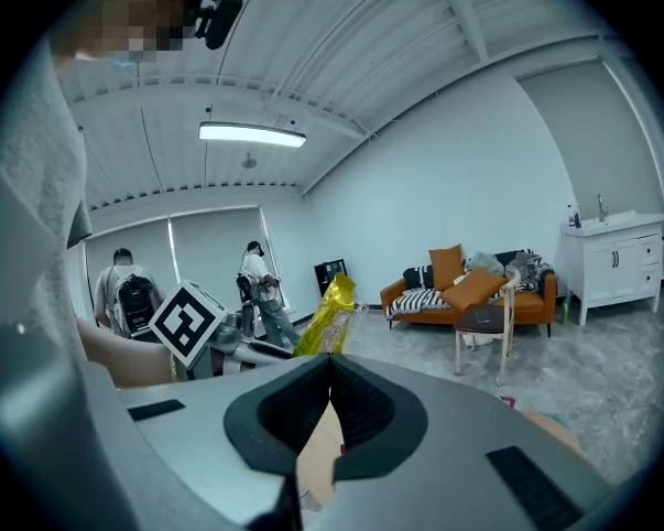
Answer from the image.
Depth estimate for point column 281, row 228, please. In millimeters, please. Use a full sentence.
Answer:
Measured from the camera, point column 281, row 228 is 3231 mm away.
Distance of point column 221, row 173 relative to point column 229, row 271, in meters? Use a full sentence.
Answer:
A straight line from point column 229, row 271 to point column 221, row 173 would be 1.682 m long.
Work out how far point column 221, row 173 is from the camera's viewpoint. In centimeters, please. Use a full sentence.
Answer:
Along the camera's viewing axis, point column 221, row 173 is 224.1 cm out.
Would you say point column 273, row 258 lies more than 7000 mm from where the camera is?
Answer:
No
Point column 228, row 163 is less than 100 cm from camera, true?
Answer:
No
